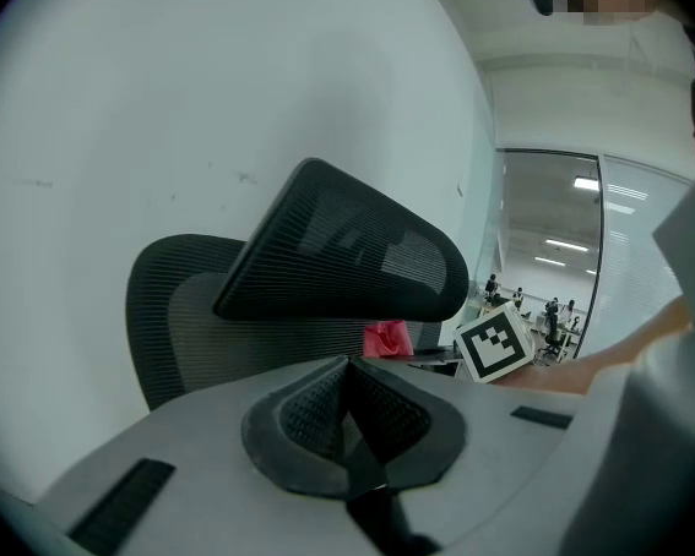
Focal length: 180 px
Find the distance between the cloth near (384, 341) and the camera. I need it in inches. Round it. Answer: It's roughly 10 inches from the lens.
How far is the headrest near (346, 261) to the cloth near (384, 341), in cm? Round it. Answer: Looks like 14 centimeters.
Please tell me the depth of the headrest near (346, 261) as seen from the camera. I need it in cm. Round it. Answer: 20 centimeters or so.
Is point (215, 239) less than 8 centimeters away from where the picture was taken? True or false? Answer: False.
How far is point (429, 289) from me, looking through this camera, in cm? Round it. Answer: It's about 28 centimeters away.
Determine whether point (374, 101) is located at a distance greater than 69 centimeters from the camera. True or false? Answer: False.
